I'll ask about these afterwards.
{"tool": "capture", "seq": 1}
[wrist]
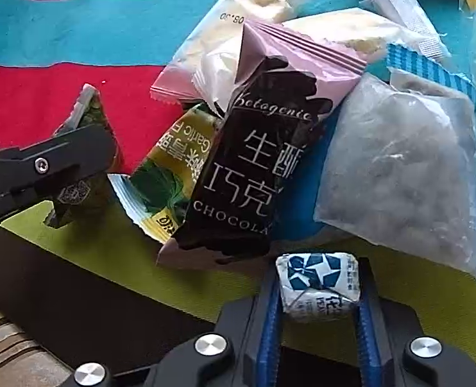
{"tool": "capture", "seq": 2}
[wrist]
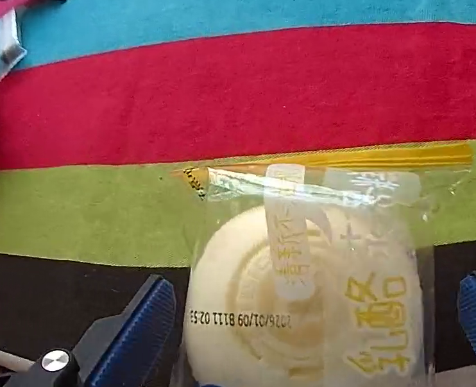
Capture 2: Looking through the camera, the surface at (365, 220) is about 91 millimeters away.
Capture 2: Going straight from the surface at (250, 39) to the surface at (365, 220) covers 126 millimeters.
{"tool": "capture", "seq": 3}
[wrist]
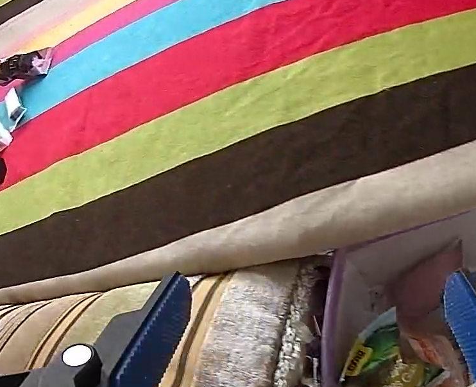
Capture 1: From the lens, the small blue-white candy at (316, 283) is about 101 millimeters away.
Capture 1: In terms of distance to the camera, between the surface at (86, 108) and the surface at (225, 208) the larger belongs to the surface at (86, 108).
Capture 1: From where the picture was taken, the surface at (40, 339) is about 168 millimeters away.
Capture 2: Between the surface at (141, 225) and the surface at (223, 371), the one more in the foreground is the surface at (223, 371).
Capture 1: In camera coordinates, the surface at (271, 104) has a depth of 107 millimeters.
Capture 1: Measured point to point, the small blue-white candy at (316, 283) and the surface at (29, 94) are 247 millimeters apart.
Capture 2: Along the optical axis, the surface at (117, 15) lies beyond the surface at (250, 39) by 32 millimeters.
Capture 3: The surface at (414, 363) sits 174 millimeters from the camera.
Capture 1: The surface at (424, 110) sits 92 millimeters from the camera.
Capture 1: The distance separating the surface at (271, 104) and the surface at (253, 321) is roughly 58 millimeters.
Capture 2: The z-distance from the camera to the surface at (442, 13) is 166 millimeters.
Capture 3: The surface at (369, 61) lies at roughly 199 millimeters from the camera.
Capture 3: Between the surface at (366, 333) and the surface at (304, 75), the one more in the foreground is the surface at (366, 333).
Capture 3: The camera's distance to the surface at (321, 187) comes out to 177 millimeters.
